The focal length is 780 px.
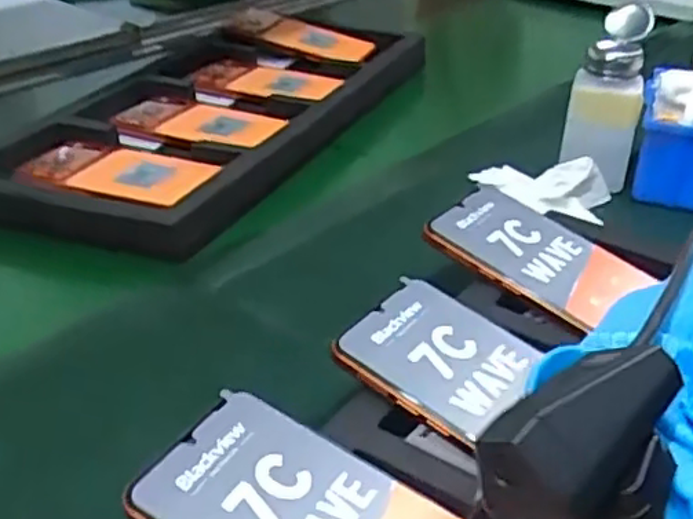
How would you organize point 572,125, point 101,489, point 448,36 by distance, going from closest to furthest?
point 101,489
point 572,125
point 448,36

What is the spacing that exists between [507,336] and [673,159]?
0.788ft

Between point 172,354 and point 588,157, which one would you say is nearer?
point 172,354

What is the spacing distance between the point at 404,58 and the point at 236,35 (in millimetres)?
170

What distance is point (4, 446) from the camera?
0.37m

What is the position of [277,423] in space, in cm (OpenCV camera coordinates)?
(-2.9, 7.0, 33.1)

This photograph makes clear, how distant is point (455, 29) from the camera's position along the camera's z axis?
3.793ft

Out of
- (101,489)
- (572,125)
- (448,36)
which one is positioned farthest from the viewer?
(448,36)

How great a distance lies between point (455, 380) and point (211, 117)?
16.40 inches

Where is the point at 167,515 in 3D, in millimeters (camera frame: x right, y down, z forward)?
(-67, 96, 290)

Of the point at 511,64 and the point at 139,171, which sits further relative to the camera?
the point at 511,64

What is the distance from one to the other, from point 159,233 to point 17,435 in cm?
17.8

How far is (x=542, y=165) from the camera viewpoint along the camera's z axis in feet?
1.96

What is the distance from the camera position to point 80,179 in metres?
0.60

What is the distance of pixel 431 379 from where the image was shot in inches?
14.21

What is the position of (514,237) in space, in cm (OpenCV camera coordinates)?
(10.1, -1.3, 46.2)

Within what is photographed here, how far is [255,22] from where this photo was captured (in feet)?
2.71

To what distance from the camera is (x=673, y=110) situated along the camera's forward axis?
1.813 ft

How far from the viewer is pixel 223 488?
0.30 metres

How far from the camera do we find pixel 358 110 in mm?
743

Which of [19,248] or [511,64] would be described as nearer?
[19,248]

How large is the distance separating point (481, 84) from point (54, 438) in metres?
1.04

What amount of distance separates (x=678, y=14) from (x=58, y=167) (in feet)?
2.36
